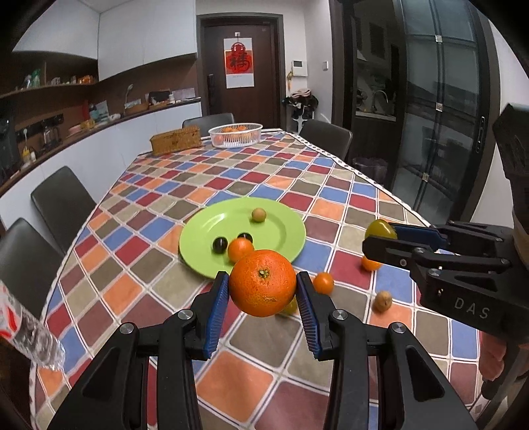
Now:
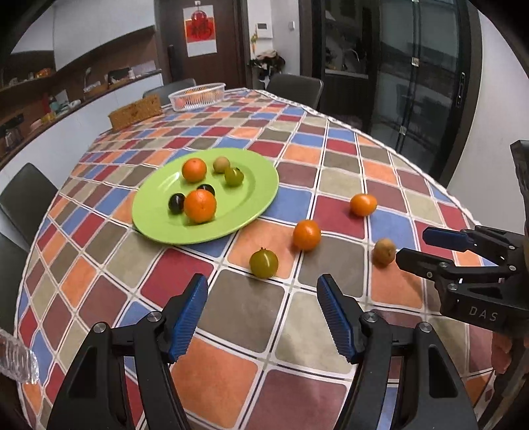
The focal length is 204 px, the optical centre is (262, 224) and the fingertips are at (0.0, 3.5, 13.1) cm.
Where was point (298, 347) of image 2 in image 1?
[306, 367]
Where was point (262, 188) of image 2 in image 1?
[292, 240]
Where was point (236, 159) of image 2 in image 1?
[271, 210]
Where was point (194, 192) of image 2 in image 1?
[236, 240]
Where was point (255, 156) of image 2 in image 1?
[287, 209]
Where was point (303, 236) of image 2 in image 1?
[320, 284]
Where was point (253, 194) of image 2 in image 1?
[284, 245]
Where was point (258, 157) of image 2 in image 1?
[289, 211]
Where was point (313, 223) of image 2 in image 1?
[328, 275]
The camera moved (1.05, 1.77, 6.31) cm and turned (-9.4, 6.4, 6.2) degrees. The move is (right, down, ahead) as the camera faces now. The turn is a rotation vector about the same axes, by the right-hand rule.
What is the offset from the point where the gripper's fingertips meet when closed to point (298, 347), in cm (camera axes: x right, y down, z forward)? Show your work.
Same point in image 1: (306, 367)
Lens distortion: too large to triangulate
Depth by eye ≈ 14.6 cm
Right of the camera ≈ 3.0 cm
Down from the camera ≈ 10.2 cm
From the fingertips = (right, down, depth) − fingertips = (3.0, 10.2, 14.6) − (0.0, 3.5, 13.1) = (3.0, 6.7, 1.5) cm
Between the fingers? no
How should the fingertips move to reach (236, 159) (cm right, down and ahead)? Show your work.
Same point in image 1: (271, 210)
Lens distortion: too large to triangulate
Depth by eye ≈ 32.9 cm
Right of the camera ≈ -4.3 cm
Down from the camera ≈ -11.0 cm
From the fingertips = (right, down, depth) − fingertips = (-4.3, -11.0, 32.9) − (0.0, 3.5, 13.1) = (-4.3, -14.5, 19.8) cm
Between the fingers? no
